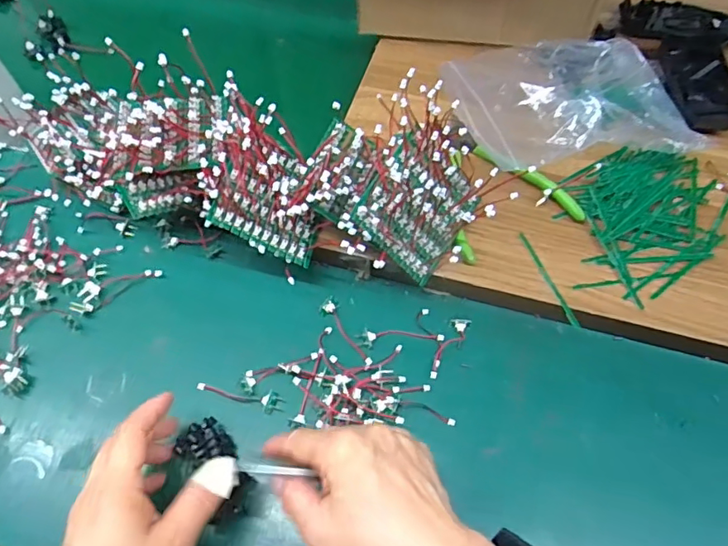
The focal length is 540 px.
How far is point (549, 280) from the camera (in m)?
0.410
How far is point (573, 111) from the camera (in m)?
0.438
